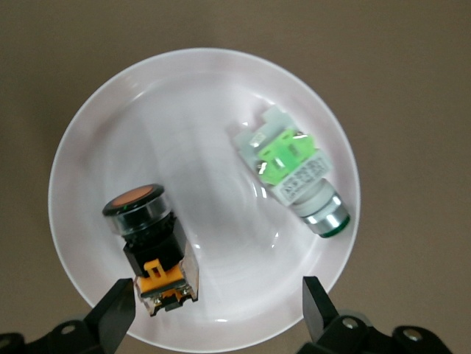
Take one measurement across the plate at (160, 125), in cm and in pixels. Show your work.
Physical size ≈ 18.3 cm
Edge pixels: (48, 200), (359, 200)
Size in the image = 359 - 48 = 311 px
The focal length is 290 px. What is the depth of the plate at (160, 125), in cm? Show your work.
Distance from the camera = focal length · physical size / size in the image = 290 · 18.3 / 311 = 17.1 cm
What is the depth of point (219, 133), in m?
0.180
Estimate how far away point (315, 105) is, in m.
0.168
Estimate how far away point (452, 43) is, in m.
0.188
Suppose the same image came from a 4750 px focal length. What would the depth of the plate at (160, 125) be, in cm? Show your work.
Distance from the camera = focal length · physical size / size in the image = 4750 · 18.3 / 311 = 279.5 cm
